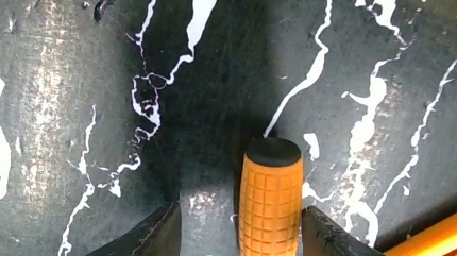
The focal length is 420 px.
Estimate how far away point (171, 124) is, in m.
0.142
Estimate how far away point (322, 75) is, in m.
0.145
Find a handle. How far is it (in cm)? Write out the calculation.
Pixel: (270, 200)
Edges: (240, 212), (300, 214)
Span in the image = sqrt((300 - 240)**2 + (214 - 212)**2) = 60 px
True span ~ 2.1 cm
Distance = focal length * true span / span in the image = 420 * 2.1 / 60 = 14.7 cm
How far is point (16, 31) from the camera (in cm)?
12.2
